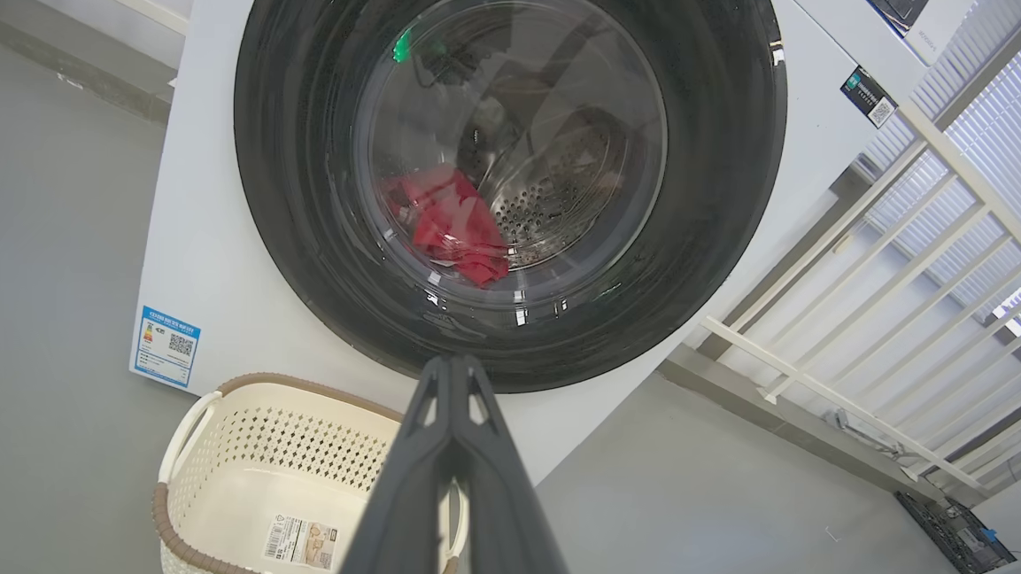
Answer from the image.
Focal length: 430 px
How far from the camera would you say the white railing seen at [928, 398] is in meters? No need to be exact. Use a full sentence.
From the lens, the white railing seen at [928, 398] is about 1.31 m away.
Let me know whether the blue sticker seen at [168, 336] exceeds 0.03 m in width. Reply YES or NO.
YES
Give me the range from the camera to the cream basket seen at [278, 446]. Use meters. No need to be exact. Use a full sentence.
The range from the camera to the cream basket seen at [278, 446] is 0.50 m.
Could you estimate how far the blue sticker seen at [168, 336] is from the camera in meters? No need to be exact. Use a full sentence.
The range from the camera to the blue sticker seen at [168, 336] is 0.46 m.
Estimate, in the real 3D scene, the distance from the white washing machine seen at [561, 95] to the blue sticker seen at [168, 336]. Use meters. No need to be exact. Use a full sentence.
The distance from the white washing machine seen at [561, 95] to the blue sticker seen at [168, 336] is 0.48 m.
depth from camera for the white washing machine seen at [561, 95]
Use meters. No need to be exact. Use a full sentence.
The photo places the white washing machine seen at [561, 95] at a depth of 0.39 m.
